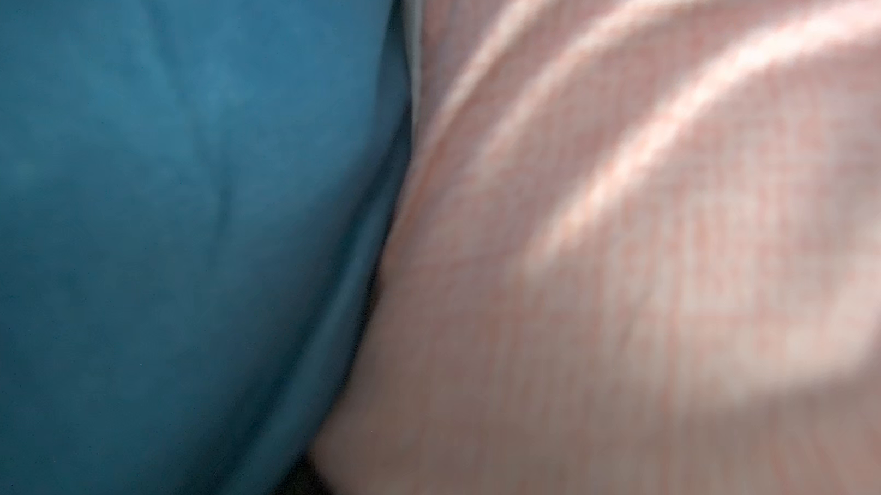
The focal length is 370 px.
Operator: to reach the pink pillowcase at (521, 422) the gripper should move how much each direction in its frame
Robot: You'd move 1.2 cm to the right, 2.9 cm up and 1.8 cm back.
